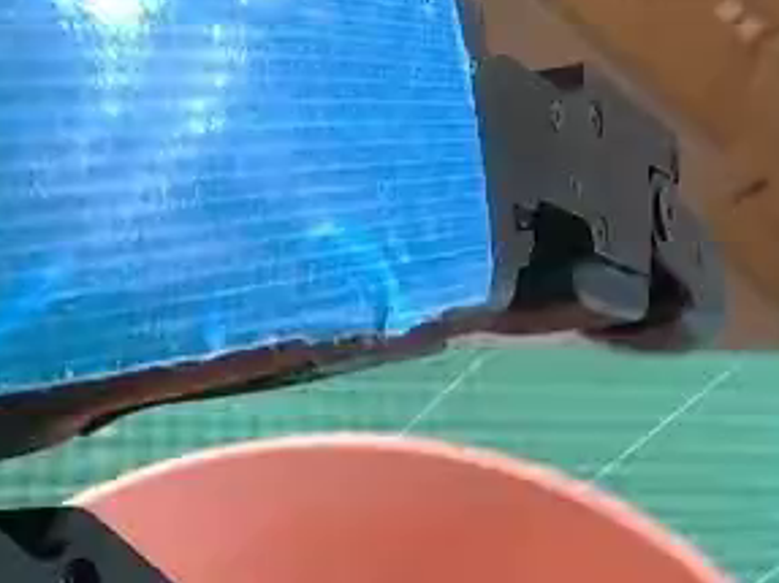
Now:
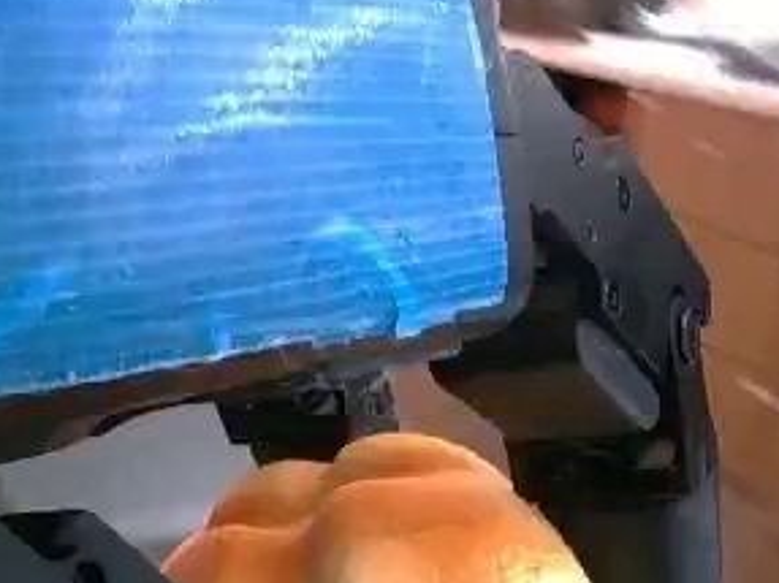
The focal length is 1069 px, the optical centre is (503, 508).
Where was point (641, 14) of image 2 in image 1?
out of view
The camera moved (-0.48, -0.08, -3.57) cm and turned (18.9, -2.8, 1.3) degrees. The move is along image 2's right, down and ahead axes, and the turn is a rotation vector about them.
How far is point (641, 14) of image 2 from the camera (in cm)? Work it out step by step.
In image 1: out of view, so can't triangulate
Estimated depth ~ 284.5 cm
